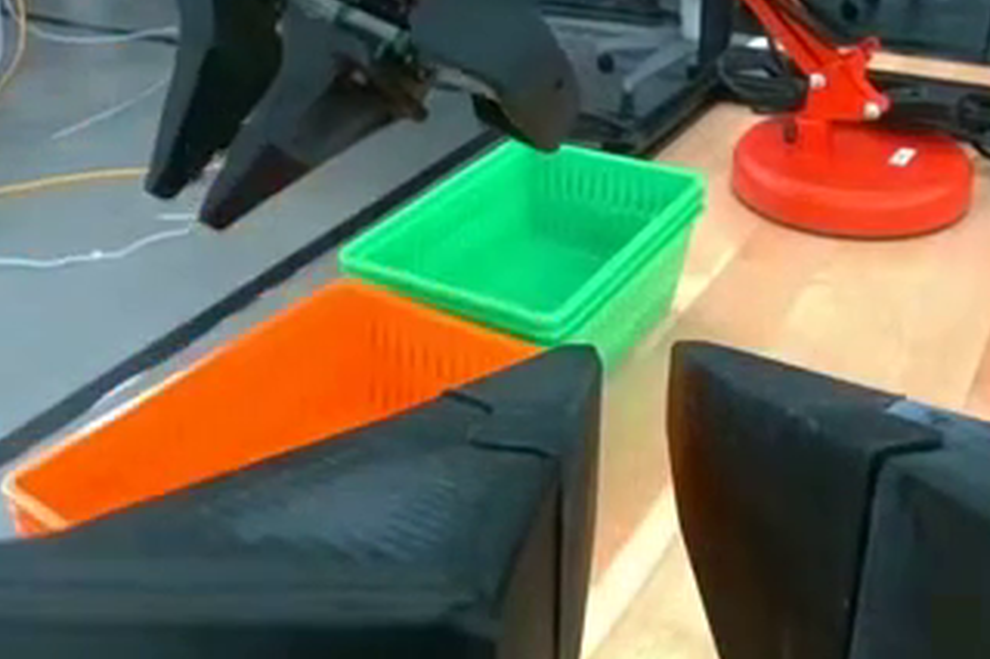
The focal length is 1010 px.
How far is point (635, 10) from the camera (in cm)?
331.4
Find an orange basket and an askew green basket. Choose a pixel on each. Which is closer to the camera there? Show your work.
Orange basket: pixel (360, 351), depth ≈ 41.8 cm
Askew green basket: pixel (539, 245), depth ≈ 56.0 cm
Compare the depths: 41.8 < 56.0
Closer: orange basket
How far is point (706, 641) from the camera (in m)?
0.34
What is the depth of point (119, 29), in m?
3.94
